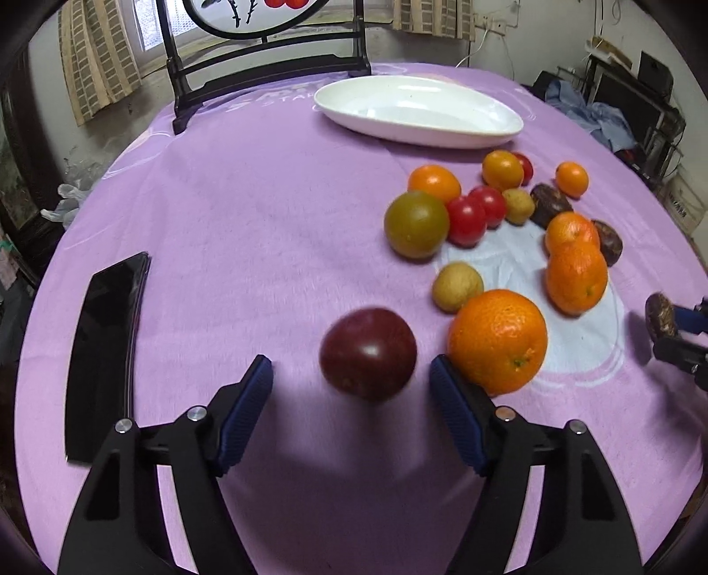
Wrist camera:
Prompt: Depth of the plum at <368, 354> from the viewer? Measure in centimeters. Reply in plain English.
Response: The camera sees the plum at <368, 354> at a depth of 9.4 cm.

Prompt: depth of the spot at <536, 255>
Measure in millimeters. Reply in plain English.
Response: The estimated depth of the spot at <536, 255> from the camera is 158 mm.

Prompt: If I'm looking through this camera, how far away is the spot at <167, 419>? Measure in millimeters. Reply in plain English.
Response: The spot at <167, 419> has a depth from the camera of 107 mm.

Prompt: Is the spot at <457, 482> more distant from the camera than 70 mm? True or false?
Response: True.

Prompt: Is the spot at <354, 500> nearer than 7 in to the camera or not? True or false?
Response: True.

